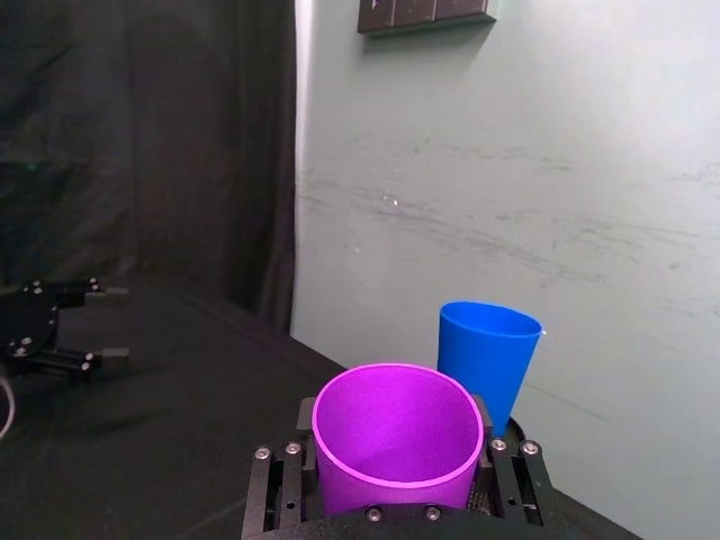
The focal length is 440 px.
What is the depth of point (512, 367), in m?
0.26
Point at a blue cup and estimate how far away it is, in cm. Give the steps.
Position in the image: (488, 340)
Edge pixels: (438, 347), (522, 379)
Span in the image = √((522 − 438)² + (379 − 347)²) = 90 px
Actual span ≈ 5.3 cm
Distance = focal length × actual span ÷ span in the image = 440 × 5.3 ÷ 90 = 25.9 cm
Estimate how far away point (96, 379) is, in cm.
47.8
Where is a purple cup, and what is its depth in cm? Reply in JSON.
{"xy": [396, 426], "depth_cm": 16.5}
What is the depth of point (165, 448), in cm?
38.8
